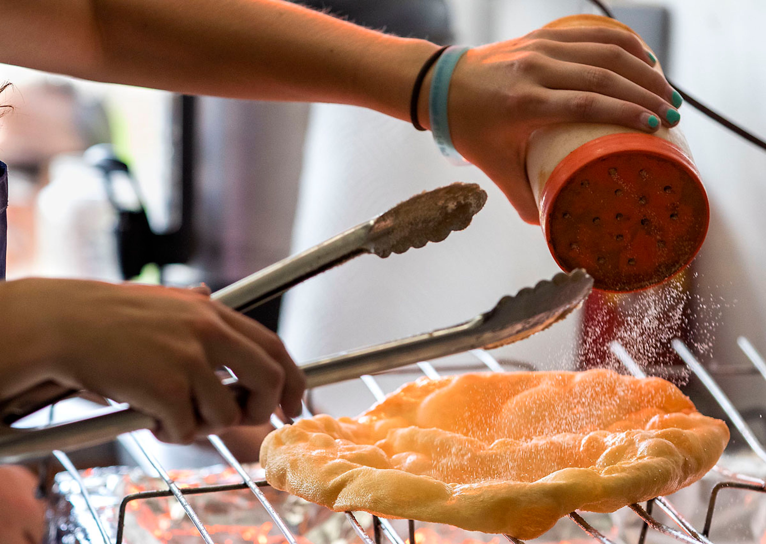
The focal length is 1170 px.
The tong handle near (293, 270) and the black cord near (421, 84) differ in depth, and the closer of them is the tong handle.
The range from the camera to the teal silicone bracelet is 72 cm.
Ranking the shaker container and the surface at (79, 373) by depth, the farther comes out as the shaker container.
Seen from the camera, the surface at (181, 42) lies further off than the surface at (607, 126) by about 14 cm.
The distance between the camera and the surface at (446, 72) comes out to 72 cm.
